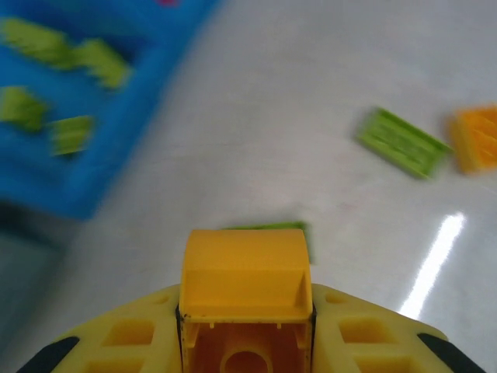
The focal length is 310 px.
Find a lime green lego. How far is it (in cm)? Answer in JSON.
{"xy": [45, 44], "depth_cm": 26.5}
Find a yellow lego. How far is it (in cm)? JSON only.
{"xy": [474, 127], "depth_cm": 22.7}
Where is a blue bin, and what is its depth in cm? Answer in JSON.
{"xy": [149, 31], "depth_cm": 21.6}
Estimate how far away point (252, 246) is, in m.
0.08
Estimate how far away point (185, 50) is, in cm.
25.5
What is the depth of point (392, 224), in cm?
23.7
